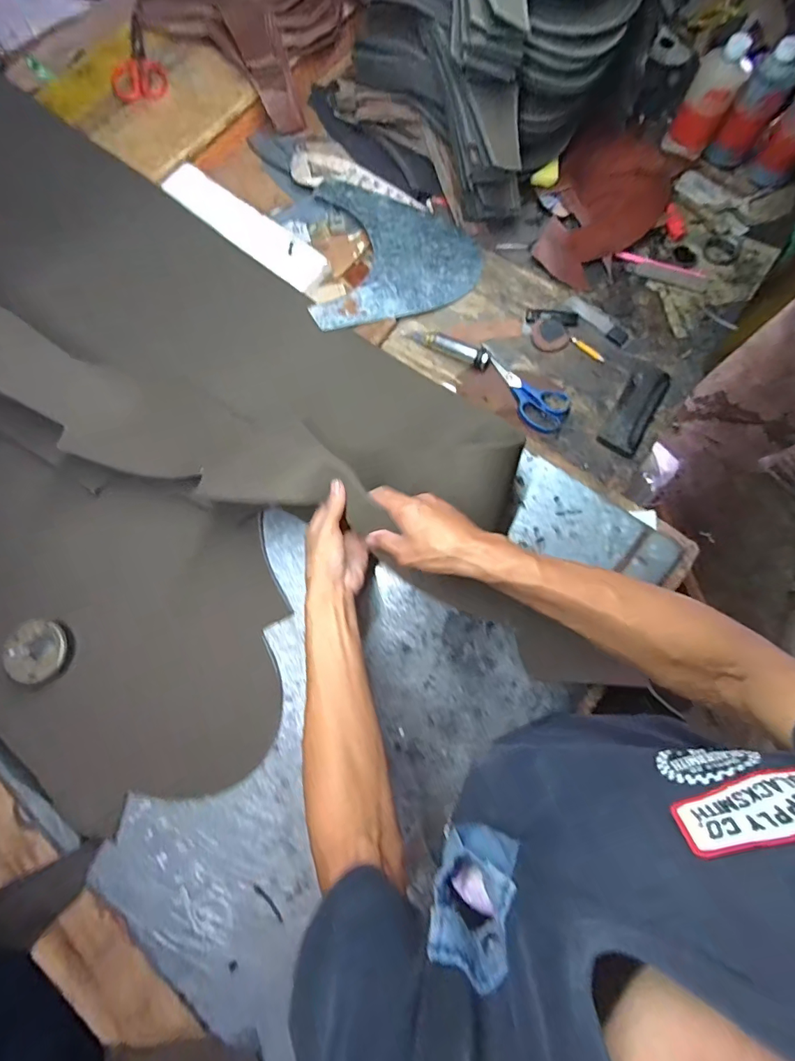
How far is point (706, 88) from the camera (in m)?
0.703
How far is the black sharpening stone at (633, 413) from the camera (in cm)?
65.6
